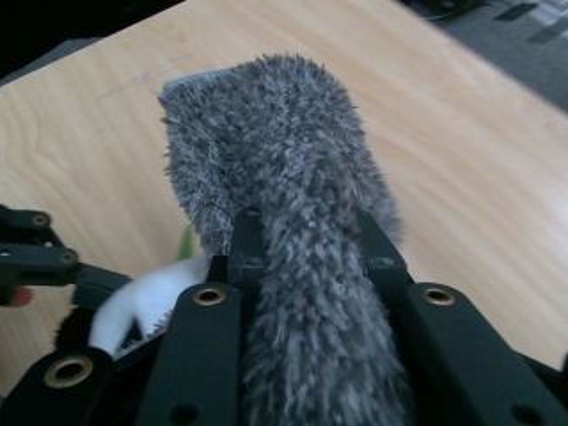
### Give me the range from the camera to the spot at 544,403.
Around 0.049 m

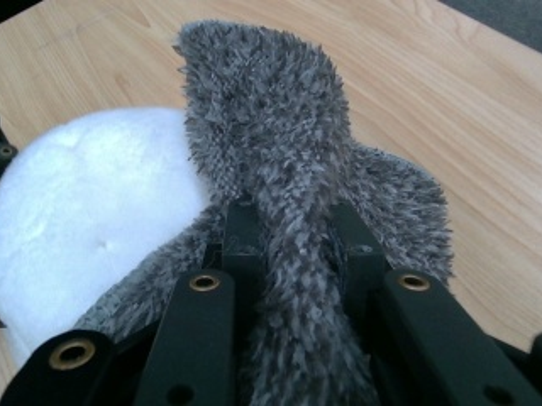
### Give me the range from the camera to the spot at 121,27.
Around 0.339 m

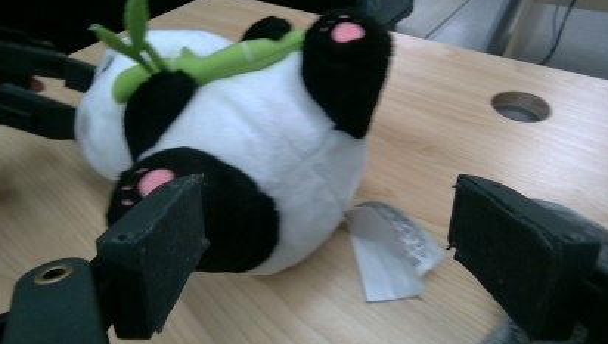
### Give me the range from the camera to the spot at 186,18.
Around 0.523 m

